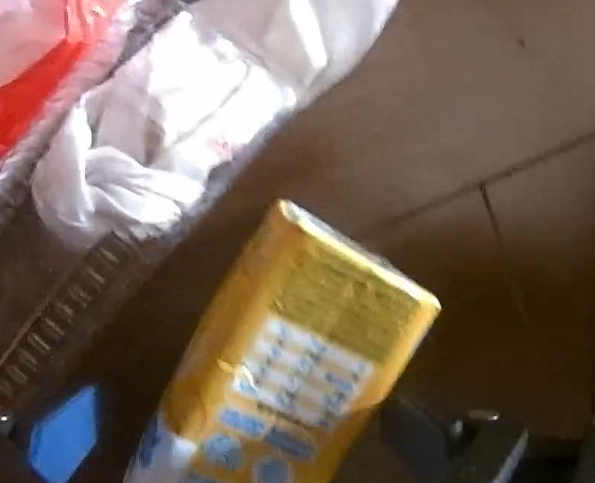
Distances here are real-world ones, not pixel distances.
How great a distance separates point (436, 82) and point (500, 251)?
53mm

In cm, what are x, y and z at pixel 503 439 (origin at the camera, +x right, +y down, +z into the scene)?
(3.4, 3.2, 8.4)

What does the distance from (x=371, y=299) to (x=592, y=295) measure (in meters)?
0.098

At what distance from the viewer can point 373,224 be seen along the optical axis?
160 mm

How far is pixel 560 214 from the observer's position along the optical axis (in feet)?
0.518

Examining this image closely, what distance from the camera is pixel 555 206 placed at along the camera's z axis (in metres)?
0.157

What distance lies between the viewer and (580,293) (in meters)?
0.162

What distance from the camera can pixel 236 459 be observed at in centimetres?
11.6

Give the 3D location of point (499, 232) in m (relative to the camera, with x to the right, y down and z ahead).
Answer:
(0.060, -0.003, 0.159)

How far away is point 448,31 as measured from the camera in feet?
0.492

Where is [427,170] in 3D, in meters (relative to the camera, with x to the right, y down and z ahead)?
(0.037, -0.020, 0.156)

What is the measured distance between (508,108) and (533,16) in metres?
0.030

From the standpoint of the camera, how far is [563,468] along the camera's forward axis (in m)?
0.081

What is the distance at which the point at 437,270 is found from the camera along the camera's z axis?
162 mm

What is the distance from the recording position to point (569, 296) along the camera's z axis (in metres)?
0.163

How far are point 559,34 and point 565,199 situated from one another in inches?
1.97

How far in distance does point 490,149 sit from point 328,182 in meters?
0.048

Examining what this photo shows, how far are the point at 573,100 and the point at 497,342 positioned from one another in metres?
0.077
